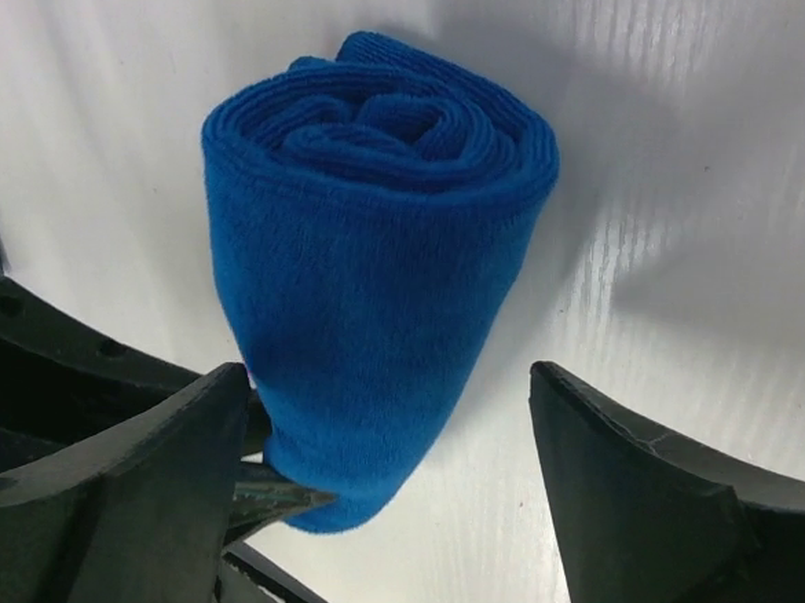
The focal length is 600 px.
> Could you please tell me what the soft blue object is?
A rolled-up cloth
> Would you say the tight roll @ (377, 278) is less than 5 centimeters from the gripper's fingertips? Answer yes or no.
yes
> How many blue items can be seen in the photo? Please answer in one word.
One
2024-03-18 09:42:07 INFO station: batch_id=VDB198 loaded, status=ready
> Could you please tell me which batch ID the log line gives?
The batch ID is VDB198.
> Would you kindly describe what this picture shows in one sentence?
A rolled-up blue cloth rests on a pale surface, with the dark fingers of a gripper around its lower end.
